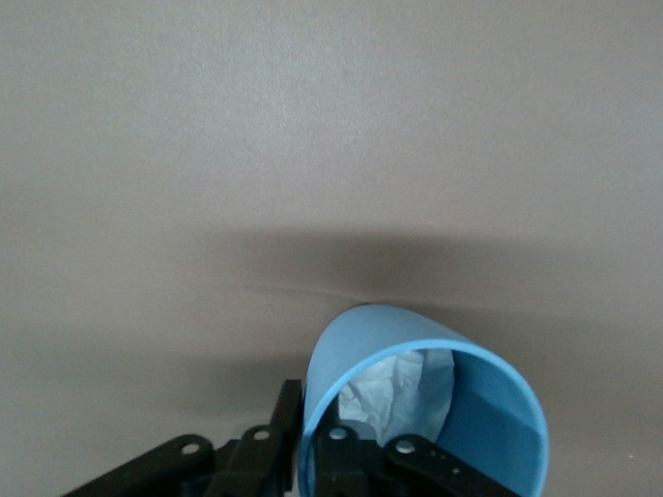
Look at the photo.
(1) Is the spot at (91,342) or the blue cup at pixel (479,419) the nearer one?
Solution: blue cup at pixel (479,419)
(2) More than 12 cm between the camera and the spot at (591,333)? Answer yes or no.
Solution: yes
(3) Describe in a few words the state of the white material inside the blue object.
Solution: Crumpled up
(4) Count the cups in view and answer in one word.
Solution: One
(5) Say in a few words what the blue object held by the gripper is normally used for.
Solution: Holding drinks
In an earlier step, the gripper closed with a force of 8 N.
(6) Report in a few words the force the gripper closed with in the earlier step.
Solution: 8 N
